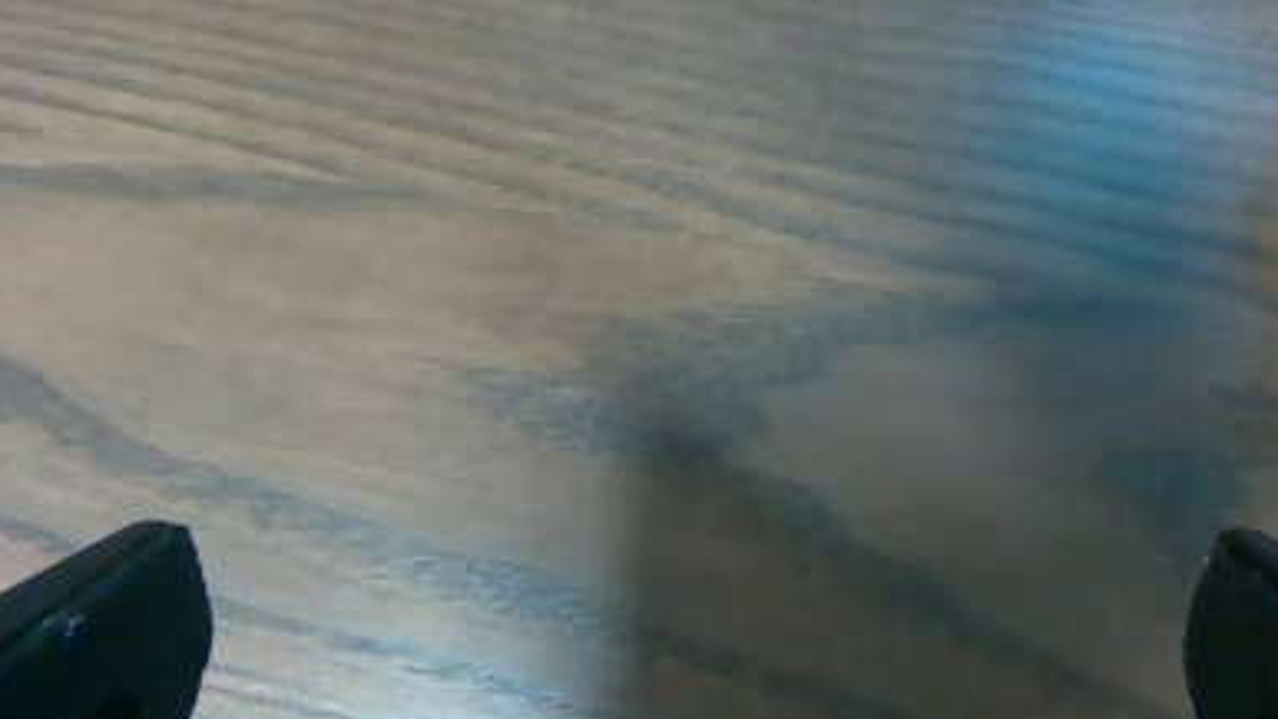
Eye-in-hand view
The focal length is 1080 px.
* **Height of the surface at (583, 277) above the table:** 0.0 centimetres.
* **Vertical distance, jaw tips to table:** 9.7 centimetres.
